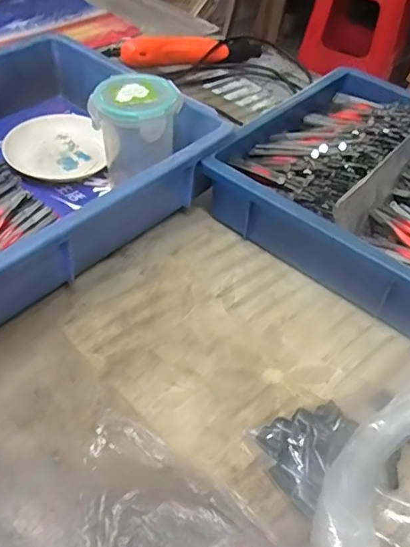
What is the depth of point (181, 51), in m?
0.754
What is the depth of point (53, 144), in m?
0.571
